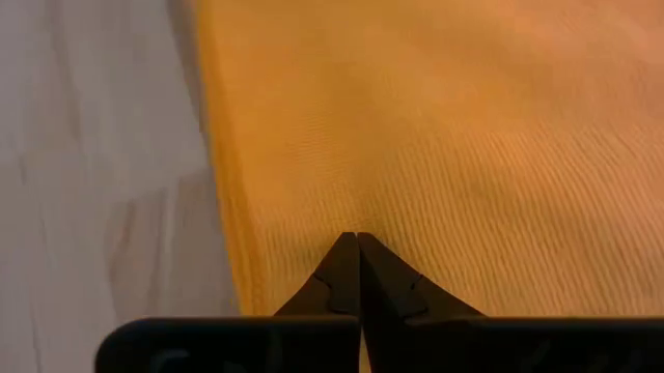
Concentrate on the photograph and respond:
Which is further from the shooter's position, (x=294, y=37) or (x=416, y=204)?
(x=294, y=37)

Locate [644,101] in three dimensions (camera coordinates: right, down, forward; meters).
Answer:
(0.109, -0.030, 0.115)

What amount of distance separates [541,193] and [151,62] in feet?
0.496

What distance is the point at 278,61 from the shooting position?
0.131 meters

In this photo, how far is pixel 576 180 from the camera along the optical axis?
0.358ft

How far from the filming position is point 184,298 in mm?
111

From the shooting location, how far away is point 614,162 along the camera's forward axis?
11.0 cm

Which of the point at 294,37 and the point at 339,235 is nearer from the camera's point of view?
the point at 339,235

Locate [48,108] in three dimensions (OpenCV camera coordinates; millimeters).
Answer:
(-113, -32, 135)

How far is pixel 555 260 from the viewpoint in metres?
0.104

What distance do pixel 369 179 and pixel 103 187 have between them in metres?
0.098

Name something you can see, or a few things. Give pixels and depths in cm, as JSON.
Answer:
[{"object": "orange towel", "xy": [468, 155], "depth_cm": 11.4}]

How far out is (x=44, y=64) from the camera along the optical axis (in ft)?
0.459

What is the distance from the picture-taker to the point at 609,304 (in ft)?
0.324

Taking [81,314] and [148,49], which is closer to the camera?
[81,314]

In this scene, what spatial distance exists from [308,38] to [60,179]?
10.9cm

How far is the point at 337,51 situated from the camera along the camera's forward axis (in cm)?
12.9

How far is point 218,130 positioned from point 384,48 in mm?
69
